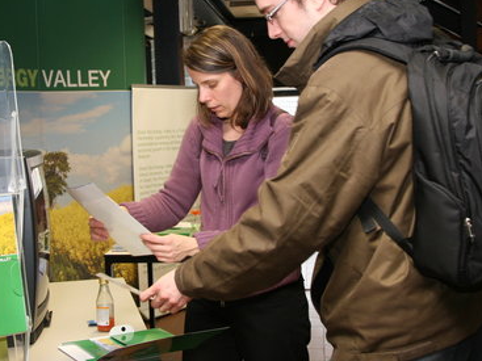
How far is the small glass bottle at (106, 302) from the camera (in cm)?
221.1
